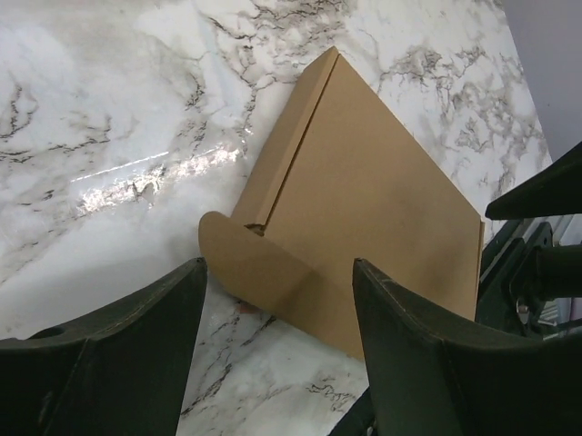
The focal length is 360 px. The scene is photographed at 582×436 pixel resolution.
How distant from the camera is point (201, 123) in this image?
18.6 cm

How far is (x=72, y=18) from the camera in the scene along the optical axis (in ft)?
0.51

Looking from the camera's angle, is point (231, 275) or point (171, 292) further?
point (231, 275)

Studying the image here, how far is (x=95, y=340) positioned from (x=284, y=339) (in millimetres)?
139

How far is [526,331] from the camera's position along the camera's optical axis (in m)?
0.39

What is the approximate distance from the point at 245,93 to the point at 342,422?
0.676ft

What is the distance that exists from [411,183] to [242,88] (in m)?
0.13

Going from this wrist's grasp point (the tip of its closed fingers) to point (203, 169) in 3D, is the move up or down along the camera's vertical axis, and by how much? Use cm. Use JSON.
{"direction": "up", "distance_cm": 4.6}

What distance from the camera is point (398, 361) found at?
8.6 cm

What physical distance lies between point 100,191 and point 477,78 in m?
0.46

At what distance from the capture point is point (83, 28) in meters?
0.16

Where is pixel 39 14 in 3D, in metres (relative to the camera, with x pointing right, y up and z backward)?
(-0.105, 0.086, -0.146)

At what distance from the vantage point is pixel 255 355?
0.18 meters

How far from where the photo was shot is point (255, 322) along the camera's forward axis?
18.7cm

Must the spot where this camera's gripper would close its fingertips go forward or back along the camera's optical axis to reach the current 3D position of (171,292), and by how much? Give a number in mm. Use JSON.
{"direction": "back", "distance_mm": 41}

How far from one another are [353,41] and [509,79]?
372 mm

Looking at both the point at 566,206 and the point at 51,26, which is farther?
the point at 566,206

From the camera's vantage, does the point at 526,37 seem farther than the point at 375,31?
Yes

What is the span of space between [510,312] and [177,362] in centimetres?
39.2

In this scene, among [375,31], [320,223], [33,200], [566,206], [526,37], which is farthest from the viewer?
[526,37]

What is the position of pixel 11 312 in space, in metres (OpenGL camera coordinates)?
(-0.100, -0.032, -0.125)

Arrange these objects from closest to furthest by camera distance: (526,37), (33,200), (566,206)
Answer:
1. (33,200)
2. (566,206)
3. (526,37)

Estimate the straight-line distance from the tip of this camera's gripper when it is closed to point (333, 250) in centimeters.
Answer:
4.7

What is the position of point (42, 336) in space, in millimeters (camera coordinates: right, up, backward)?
(-51, -23, -72)

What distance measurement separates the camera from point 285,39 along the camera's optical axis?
0.24 meters

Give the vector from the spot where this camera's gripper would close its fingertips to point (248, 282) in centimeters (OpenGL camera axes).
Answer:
(-1.3, -0.7, -0.3)

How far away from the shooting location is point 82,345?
6.4cm
